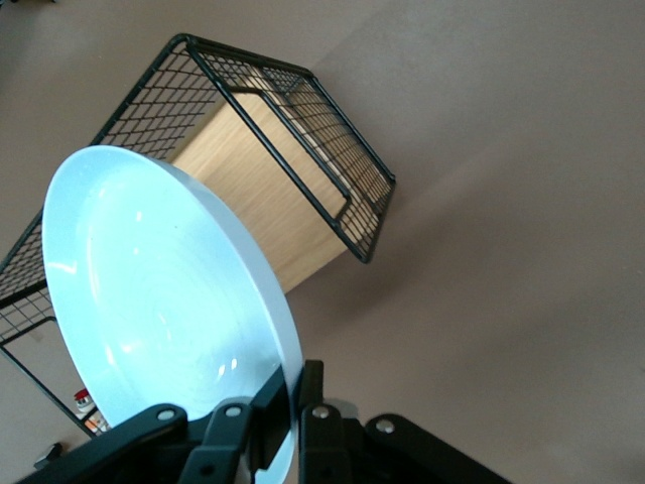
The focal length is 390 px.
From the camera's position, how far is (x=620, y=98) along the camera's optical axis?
36.6 cm

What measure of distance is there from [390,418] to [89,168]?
0.544 ft

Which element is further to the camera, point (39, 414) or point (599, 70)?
point (39, 414)

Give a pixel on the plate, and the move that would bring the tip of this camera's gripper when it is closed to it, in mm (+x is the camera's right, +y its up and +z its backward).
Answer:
(151, 293), offset (-83, 32, -47)

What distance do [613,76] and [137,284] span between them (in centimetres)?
43.9

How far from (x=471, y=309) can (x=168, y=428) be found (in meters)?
0.425

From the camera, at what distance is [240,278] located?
167 mm

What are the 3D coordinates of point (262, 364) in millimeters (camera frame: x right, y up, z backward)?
(-28, -54, -173)

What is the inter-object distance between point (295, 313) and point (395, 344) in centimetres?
13.9

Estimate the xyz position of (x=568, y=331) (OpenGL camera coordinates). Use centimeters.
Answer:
(28.4, -10.2, -45.0)

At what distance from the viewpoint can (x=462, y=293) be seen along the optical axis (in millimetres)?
466

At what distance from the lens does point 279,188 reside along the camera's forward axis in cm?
30.9

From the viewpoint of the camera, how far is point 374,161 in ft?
1.396

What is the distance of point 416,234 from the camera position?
1.495 feet

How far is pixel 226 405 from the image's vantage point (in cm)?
11.8

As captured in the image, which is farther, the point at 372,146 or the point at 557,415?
the point at 557,415

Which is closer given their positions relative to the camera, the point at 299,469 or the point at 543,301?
the point at 299,469

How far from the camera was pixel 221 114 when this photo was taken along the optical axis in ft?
0.989
